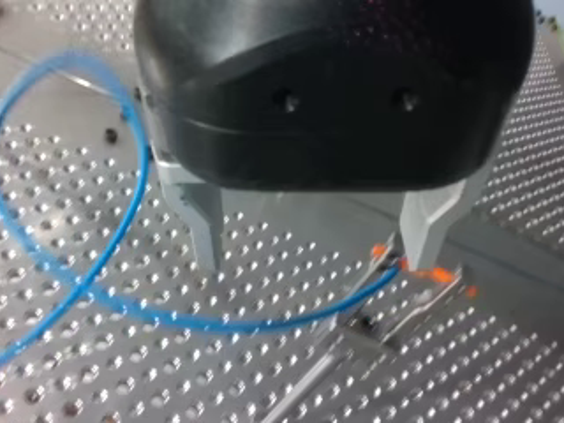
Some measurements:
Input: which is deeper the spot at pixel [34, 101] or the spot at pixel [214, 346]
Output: spot at pixel [34, 101]
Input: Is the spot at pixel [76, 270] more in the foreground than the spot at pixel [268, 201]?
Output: Yep.
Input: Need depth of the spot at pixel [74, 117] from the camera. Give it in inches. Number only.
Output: 15.7
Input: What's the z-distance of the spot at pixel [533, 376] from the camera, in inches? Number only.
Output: 16.1
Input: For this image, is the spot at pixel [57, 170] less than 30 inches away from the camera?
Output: Yep.
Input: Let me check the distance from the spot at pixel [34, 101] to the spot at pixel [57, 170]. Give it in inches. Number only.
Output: 2.7
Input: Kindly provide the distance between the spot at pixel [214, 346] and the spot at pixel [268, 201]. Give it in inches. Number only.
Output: 5.3
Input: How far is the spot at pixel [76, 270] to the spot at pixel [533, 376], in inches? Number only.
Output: 13.3
